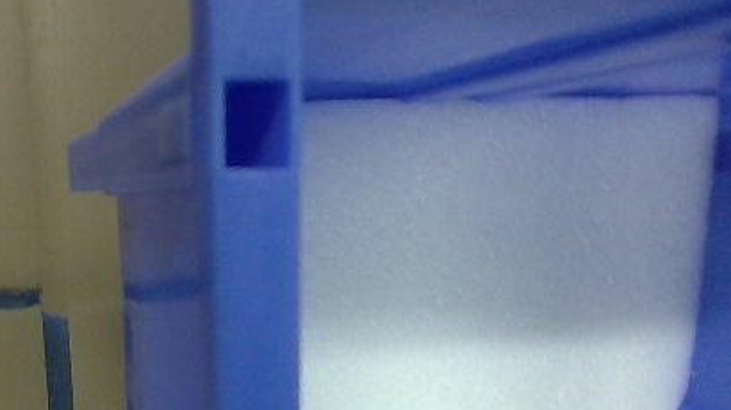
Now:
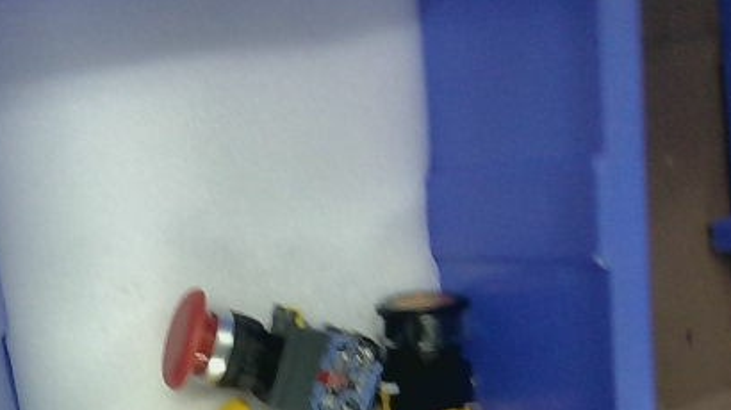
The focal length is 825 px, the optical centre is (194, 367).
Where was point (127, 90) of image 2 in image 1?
out of view
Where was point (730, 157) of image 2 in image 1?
out of view
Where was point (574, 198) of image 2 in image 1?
out of view
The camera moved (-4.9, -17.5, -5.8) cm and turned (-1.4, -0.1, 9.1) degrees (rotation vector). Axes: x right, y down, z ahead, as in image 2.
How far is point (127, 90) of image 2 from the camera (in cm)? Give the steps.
In image 1: out of view, so can't triangulate
Depth by eye ≈ 31.4 cm
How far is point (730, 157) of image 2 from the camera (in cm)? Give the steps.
In image 1: out of view, so can't triangulate
Depth by eye ≈ 37.1 cm
